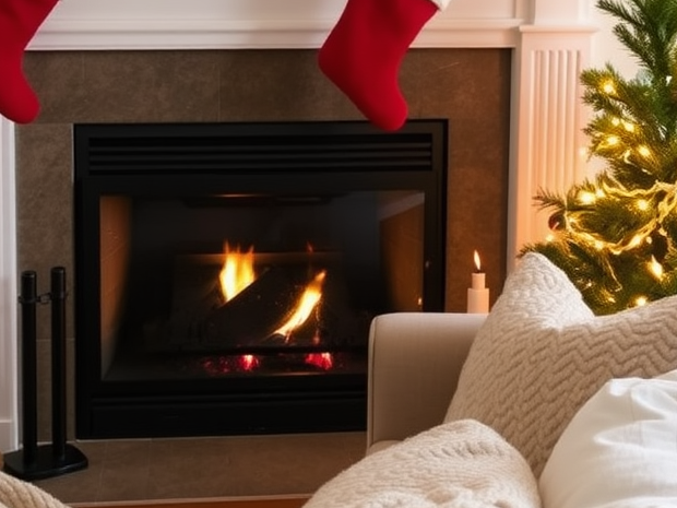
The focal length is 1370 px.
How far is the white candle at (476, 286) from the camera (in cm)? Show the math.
Edges: (475, 250), (475, 314)
Real span ≈ 13.8 cm
Span in pixels = 314 - 250 = 64 px
Depth = focal length × real span / span in pixels = 1370 × 13.8 / 64 = 295.4 cm
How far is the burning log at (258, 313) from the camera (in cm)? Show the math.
Edges: (214, 351), (314, 275)
Real span ≈ 30.2 cm
Span in pixels = √((314 - 214)² + (351 - 275)²) = 126 px
Depth = focal length × real span / span in pixels = 1370 × 30.2 / 126 = 328.4 cm
